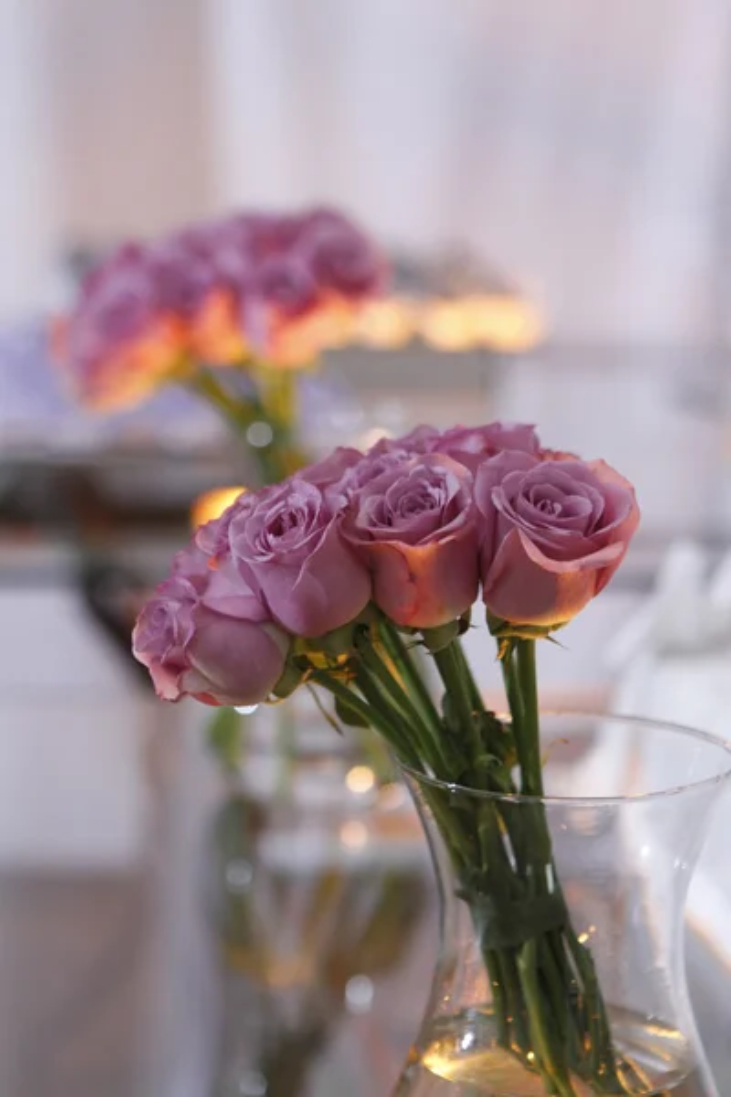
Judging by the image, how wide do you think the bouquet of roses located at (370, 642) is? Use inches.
The real-world width of the bouquet of roses located at (370, 642) is close to 6.8 inches.
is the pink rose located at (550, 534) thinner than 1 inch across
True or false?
False
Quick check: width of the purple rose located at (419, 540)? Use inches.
The true width of the purple rose located at (419, 540) is 2.3 inches.
